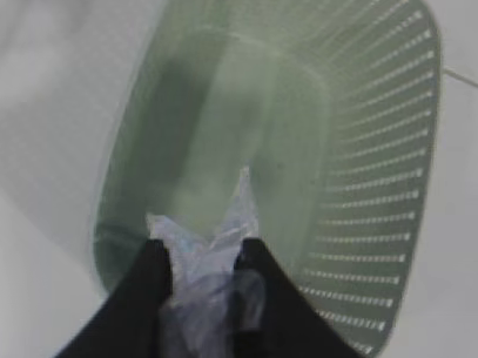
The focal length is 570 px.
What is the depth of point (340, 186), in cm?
35.4
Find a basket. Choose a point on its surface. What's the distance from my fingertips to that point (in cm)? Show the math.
Where the fingertips would meet: pixel (198, 257), depth ≈ 12.1 cm
Basket: pixel (294, 71), depth ≈ 38.6 cm
Forward = object depth - fingertip depth = 38.6 - 12.1 = 26.5 cm
Right of the fingertips ≈ 6.1 cm
Down from the fingertips ≈ -6.9 cm
Distance = √(forward² + right² + down²) = √(26.5² + 6.1² + (-6.9)²) = 28.1 cm
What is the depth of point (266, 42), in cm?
38.3
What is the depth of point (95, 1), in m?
0.362
